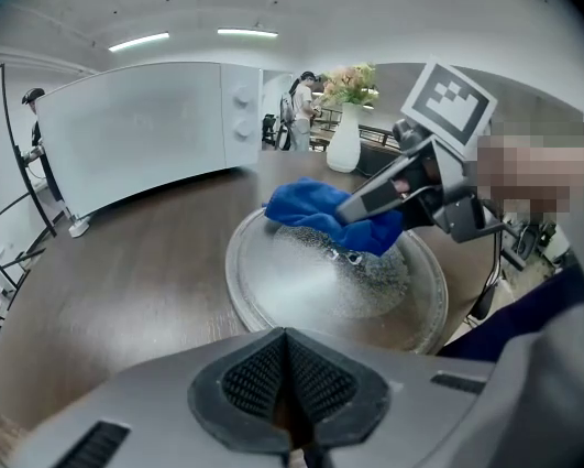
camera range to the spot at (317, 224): 196 millimeters
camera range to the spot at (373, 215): 169 millimeters
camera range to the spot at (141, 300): 117 millimeters
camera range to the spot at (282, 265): 165 millimeters
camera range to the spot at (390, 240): 181 millimeters
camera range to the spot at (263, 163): 503 millimeters
